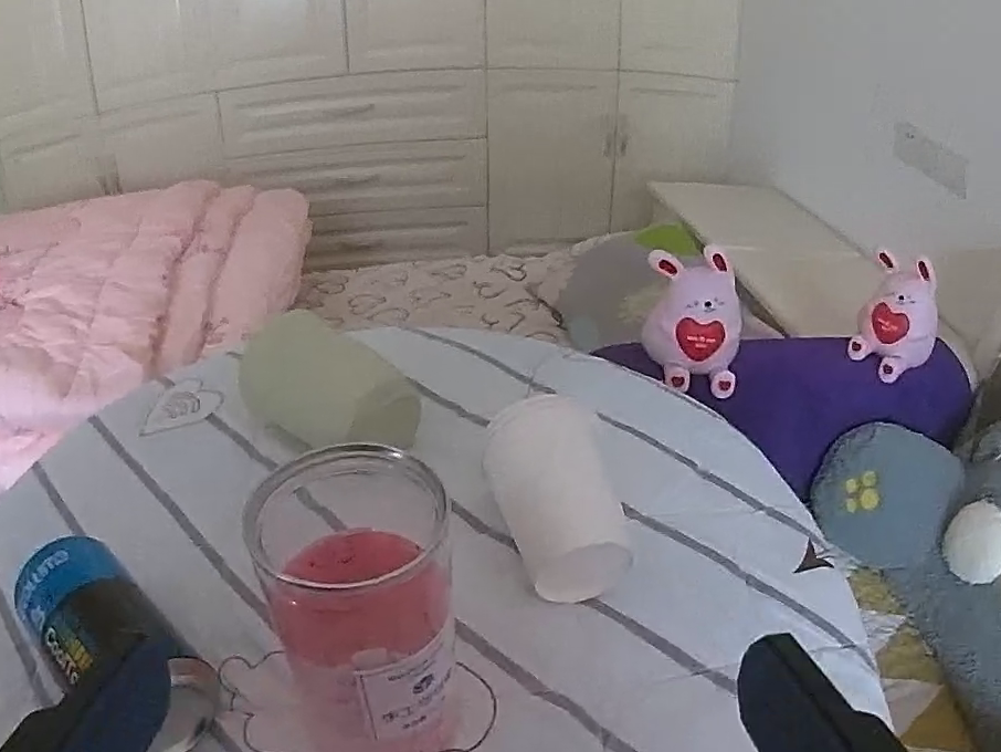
> narrower than 96 mm, the white paper cup located at (558, 502)? Answer yes or no.
yes
> Quick question, how long is the white paper cup located at (558, 502), in millimetres?
Judging from the image, the white paper cup located at (558, 502) is about 112 mm long.
> What distance separates the white paper cup located at (558, 502) from the green cup located at (332, 392), in millimetres?
The segment joining the white paper cup located at (558, 502) and the green cup located at (332, 392) has a length of 158 mm.
> Tell me which of the white paper cup located at (558, 502) and the green cup located at (332, 392) sits nearer to the lens.
Between the white paper cup located at (558, 502) and the green cup located at (332, 392), the one more in the foreground is the white paper cup.
